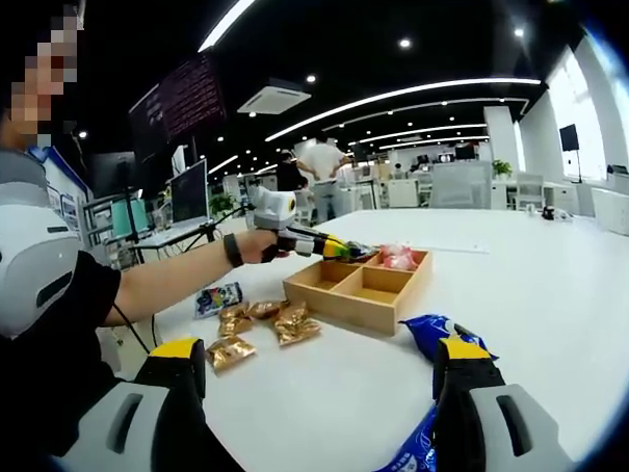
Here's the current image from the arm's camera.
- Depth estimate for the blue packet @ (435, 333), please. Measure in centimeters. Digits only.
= 19.1
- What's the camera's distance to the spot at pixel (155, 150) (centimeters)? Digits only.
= 75.2
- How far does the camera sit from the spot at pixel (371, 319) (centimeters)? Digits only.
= 27.0
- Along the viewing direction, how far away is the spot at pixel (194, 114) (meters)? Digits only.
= 0.673
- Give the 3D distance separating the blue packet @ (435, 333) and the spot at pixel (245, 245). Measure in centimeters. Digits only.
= 33.9
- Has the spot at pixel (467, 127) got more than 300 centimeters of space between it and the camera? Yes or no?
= yes
